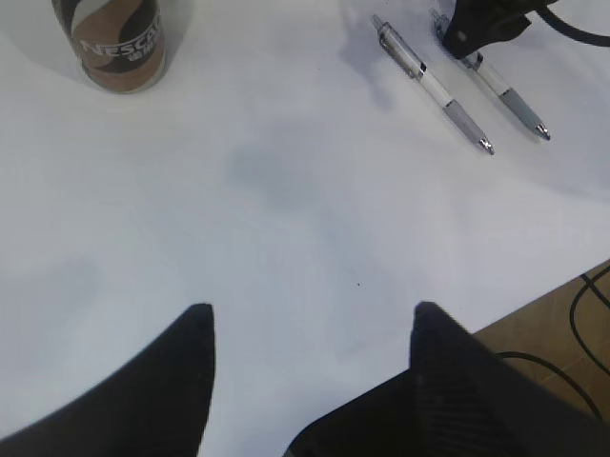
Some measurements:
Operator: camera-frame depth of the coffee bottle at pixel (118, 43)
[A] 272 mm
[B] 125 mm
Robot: A
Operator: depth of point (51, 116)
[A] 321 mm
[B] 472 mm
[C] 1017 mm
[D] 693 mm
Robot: A
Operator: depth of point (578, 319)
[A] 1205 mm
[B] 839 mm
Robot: A
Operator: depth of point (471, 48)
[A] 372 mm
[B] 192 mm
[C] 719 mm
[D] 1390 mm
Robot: A
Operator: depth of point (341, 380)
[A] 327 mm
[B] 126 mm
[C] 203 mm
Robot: A
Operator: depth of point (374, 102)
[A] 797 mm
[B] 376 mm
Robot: B
